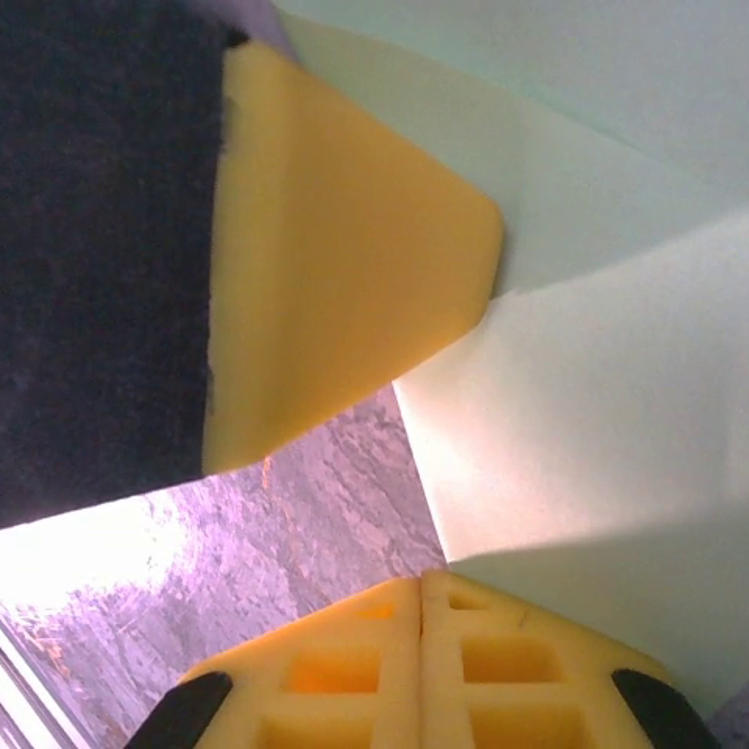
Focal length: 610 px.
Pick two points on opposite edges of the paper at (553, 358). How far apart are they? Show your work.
True size ≈ 6.0 cm
Endpoints: (453, 561), (652, 159)
Size in the image = √((652 − 453)² + (561 − 159)²) = 449 px
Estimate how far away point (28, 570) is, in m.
0.183
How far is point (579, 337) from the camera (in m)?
0.073
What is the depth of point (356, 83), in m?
0.083
